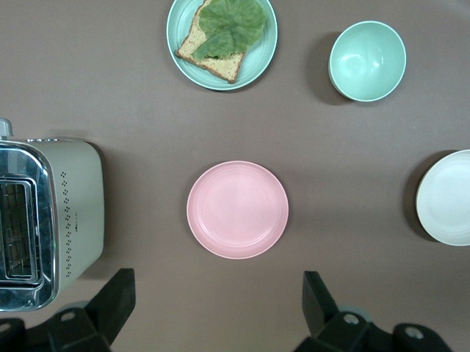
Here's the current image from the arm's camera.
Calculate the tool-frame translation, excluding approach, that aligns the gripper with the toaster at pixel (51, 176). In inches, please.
9.9 inches to the left; 1.8 inches up.

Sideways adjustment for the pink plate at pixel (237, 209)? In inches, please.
0.4 inches to the right.

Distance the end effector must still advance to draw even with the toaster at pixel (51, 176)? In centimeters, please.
23.7 centimeters.

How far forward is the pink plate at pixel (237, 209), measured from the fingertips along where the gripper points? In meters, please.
0.413 meters.

